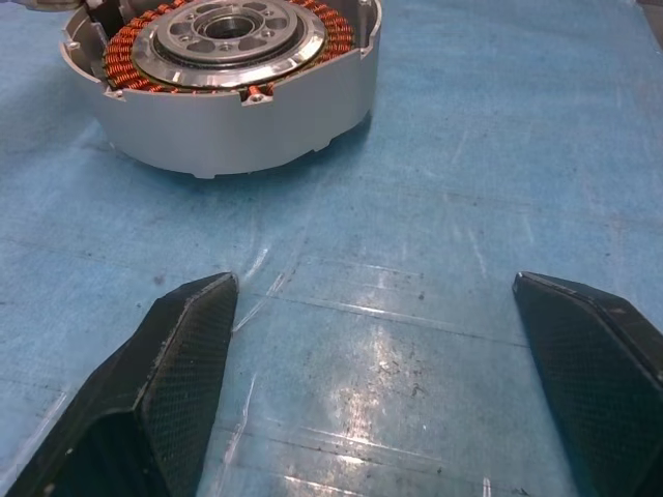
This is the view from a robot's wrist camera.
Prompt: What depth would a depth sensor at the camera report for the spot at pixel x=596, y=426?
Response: around 7.1 centimetres

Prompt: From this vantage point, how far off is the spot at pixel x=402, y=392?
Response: around 9.0 centimetres

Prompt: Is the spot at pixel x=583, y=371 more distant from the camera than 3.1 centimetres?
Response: yes

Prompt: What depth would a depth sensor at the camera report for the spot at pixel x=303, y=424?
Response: around 8.6 centimetres

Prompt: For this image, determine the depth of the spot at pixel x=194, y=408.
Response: around 7.4 centimetres

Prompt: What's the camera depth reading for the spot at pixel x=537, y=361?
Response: around 9.2 centimetres

